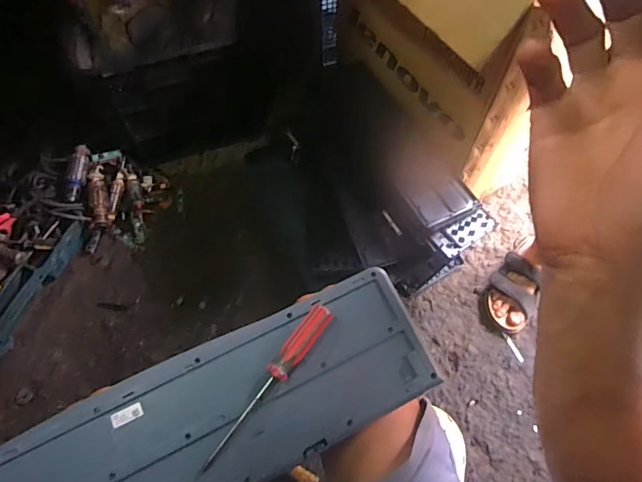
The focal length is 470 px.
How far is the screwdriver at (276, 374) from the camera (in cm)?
47.2
